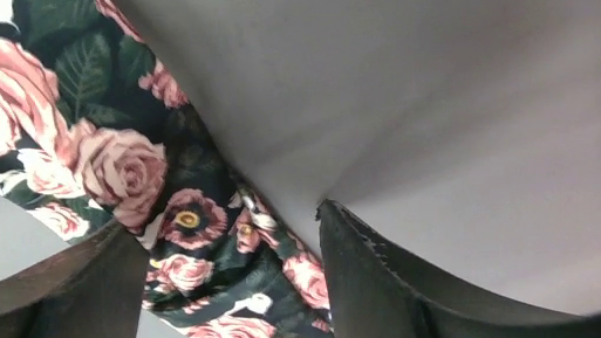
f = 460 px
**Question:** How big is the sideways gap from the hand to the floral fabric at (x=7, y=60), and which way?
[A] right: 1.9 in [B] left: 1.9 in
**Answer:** B

